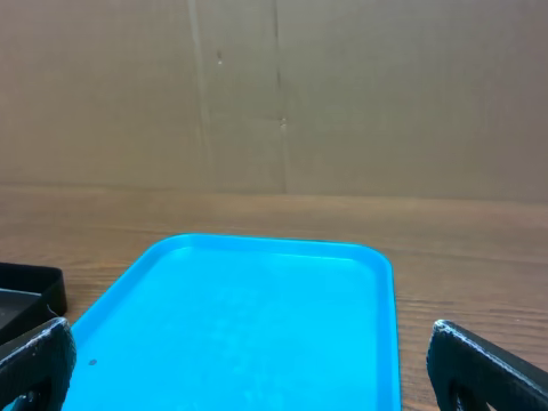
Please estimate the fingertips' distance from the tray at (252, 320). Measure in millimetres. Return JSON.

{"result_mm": 282}

